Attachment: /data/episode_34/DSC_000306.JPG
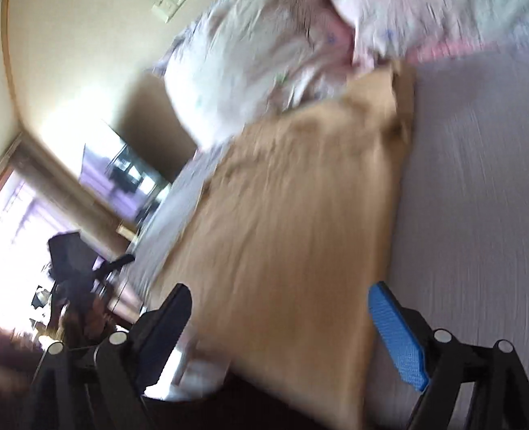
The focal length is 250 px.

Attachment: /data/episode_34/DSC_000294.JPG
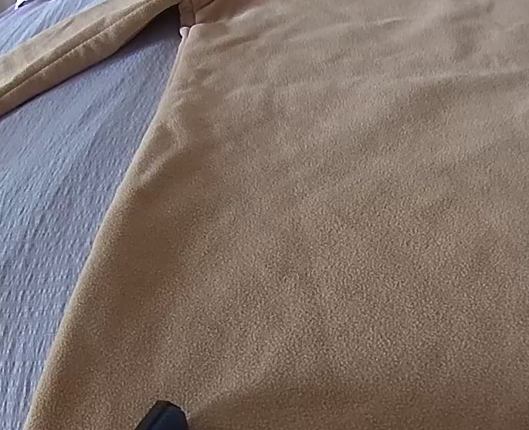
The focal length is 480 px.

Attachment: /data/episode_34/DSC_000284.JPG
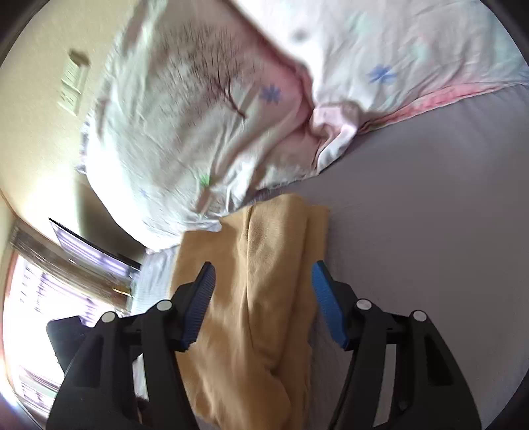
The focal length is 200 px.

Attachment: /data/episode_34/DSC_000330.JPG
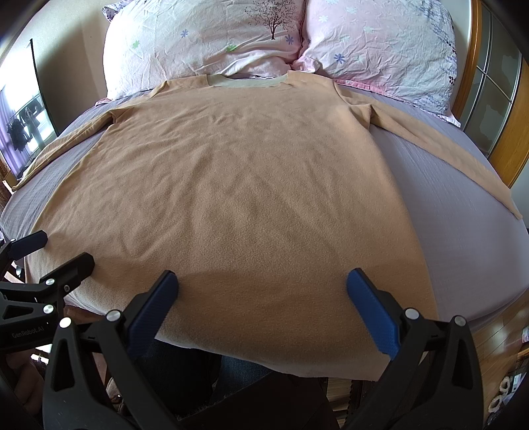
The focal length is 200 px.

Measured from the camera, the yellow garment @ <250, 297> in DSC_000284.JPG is 14.7 centimeters away.
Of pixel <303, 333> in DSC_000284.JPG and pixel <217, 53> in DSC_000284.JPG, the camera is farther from pixel <217, 53> in DSC_000284.JPG.
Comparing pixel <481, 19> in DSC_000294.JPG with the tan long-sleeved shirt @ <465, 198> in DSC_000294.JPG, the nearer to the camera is the tan long-sleeved shirt @ <465, 198> in DSC_000294.JPG.
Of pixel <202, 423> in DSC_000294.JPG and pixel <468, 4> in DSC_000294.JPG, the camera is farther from pixel <468, 4> in DSC_000294.JPG.
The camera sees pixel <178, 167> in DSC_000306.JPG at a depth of 123.7 centimeters.
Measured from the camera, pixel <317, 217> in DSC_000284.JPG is 17.9 centimeters away.
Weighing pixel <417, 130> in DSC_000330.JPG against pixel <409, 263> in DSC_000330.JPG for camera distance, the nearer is pixel <409, 263> in DSC_000330.JPG.
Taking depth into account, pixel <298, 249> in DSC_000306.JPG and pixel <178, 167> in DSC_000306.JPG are 115.5 centimeters apart.
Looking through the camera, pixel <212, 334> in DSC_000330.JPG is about 9.3 centimeters away.
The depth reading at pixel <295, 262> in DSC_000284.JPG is 15.3 centimeters.
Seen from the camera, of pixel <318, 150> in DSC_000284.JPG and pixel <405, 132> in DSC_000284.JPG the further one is pixel <318, 150> in DSC_000284.JPG.
